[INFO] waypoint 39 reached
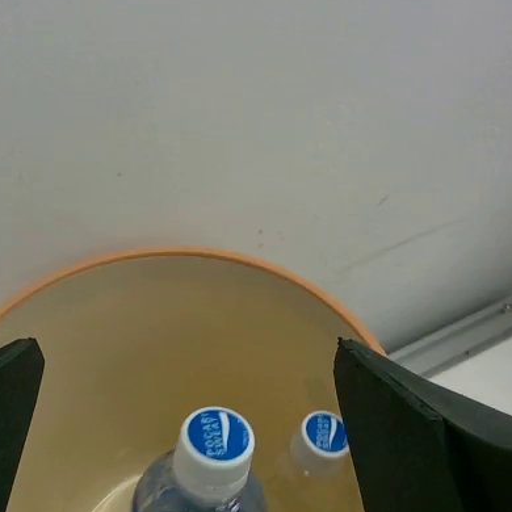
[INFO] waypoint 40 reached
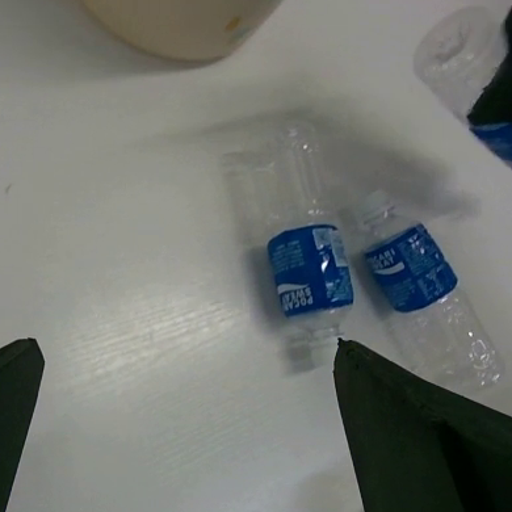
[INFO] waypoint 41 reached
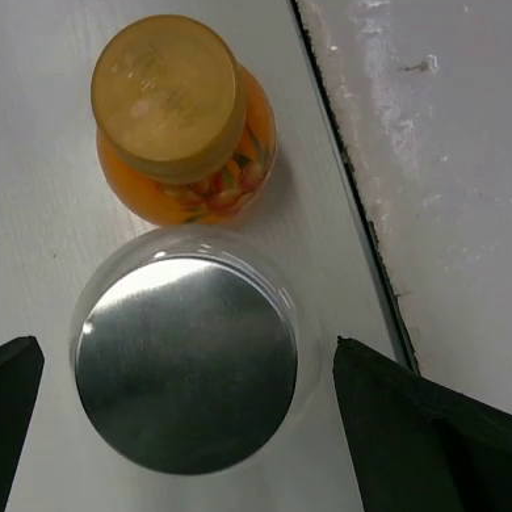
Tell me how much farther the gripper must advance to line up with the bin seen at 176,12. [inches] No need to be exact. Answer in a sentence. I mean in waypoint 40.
Projected onto the approach axis, the distance from the fingertips to the bin seen at 176,12 comes to 14 in.

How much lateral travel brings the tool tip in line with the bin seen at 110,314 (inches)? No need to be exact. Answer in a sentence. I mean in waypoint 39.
The left-right offset of the bin seen at 110,314 with respect to the end effector is 2 in left.

